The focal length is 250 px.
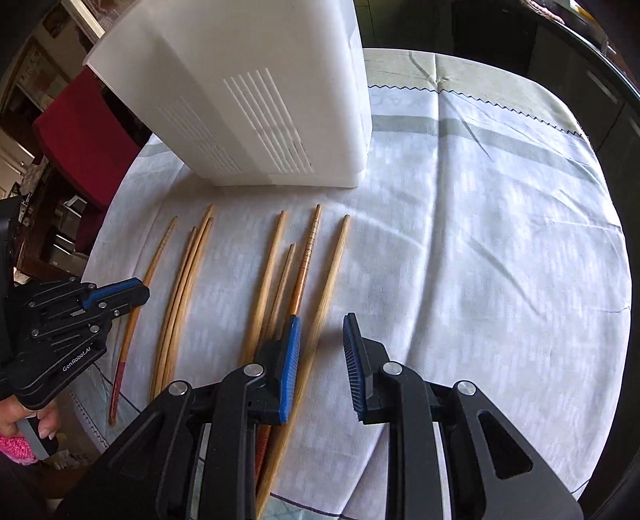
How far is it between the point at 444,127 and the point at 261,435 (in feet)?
0.841

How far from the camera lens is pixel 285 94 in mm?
90

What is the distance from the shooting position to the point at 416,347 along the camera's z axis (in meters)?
0.119

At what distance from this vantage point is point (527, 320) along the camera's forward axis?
10.4 centimetres

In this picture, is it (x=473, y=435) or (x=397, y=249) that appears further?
(x=397, y=249)

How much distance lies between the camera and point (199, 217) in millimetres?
188

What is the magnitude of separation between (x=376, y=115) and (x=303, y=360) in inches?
7.72

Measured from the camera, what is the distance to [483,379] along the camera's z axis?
0.102m

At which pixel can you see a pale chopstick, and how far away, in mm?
(332, 264), 143 mm

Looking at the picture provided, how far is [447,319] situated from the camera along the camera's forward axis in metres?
0.119

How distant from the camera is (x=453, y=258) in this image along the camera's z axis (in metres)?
0.128

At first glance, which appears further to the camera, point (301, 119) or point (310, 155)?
point (310, 155)

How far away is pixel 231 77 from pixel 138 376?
0.228m

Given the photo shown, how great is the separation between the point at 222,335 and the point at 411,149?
0.187m

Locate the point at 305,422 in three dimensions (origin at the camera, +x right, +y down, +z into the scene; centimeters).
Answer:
(-0.7, 9.0, 11.9)

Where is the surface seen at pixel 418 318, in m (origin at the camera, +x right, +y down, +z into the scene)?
(0.055, 0.029, 0.124)

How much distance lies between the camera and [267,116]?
10.5 cm

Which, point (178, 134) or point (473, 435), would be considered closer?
point (473, 435)
